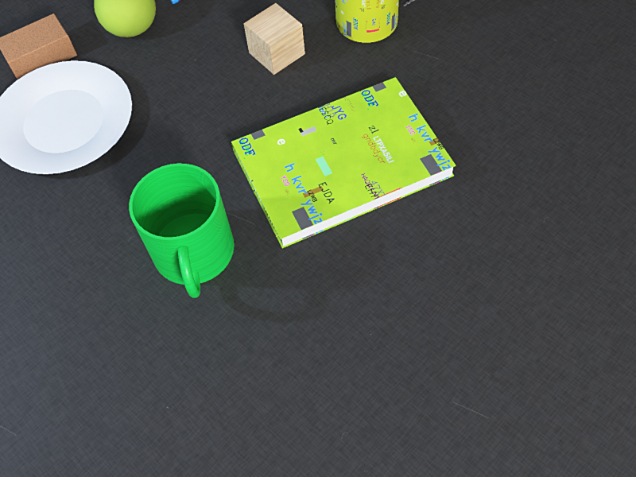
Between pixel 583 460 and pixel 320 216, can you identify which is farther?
pixel 320 216

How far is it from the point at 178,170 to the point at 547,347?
15.74 inches

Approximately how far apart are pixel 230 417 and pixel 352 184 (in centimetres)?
27.6

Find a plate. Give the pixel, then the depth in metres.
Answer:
(62, 117), 0.915 metres

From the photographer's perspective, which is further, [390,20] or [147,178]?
[390,20]

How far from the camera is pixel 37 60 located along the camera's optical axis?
0.94 meters

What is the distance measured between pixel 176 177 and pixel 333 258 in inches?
7.11

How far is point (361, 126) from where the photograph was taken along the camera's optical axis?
0.86m

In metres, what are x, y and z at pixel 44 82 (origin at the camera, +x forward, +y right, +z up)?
(0.936, -0.333, 0.190)

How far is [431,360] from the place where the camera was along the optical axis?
742 mm

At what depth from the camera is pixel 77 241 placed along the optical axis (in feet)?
2.73

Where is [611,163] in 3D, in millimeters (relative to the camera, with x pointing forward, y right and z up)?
(844, 322, 82)

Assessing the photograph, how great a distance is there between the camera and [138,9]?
0.93 meters

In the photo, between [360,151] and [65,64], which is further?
[65,64]

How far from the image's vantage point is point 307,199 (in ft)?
2.69

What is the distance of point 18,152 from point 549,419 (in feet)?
2.10

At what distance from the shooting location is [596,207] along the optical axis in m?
0.82

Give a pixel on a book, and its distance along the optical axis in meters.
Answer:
[341, 160], 0.841 meters

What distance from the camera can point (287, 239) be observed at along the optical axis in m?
0.81
